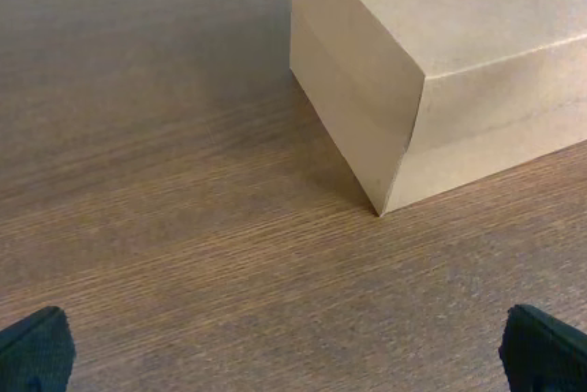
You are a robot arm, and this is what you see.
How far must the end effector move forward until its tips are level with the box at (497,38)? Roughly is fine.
11 cm in the pointing direction.

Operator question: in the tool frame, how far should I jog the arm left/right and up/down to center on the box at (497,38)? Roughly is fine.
Go 8 cm to the right and 4 cm up.

